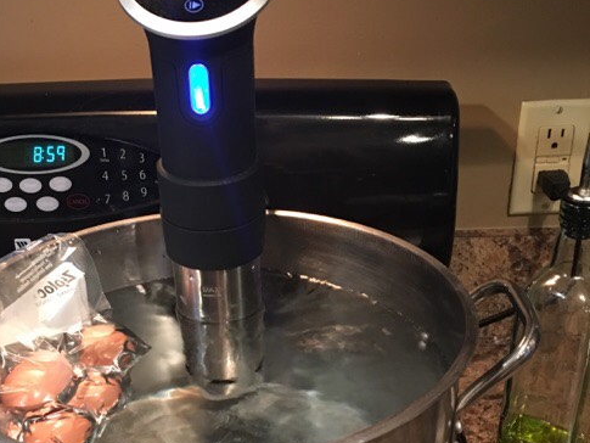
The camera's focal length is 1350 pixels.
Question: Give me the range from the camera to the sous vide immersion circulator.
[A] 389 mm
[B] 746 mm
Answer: [B] 746 mm

